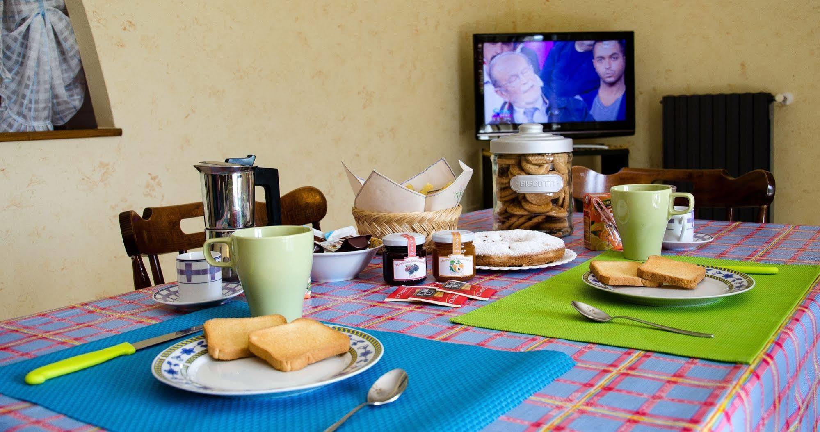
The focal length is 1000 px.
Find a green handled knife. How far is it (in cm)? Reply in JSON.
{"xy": [99, 356], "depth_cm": 100.3}
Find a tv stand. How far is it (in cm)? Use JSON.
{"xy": [606, 156], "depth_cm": 373.3}
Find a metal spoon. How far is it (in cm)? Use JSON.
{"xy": [607, 317], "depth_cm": 107.5}
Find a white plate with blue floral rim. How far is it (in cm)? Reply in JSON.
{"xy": [257, 371], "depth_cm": 93.2}
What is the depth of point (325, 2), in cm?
310.3
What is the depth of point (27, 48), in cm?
227.0
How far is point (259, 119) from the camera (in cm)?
289.3
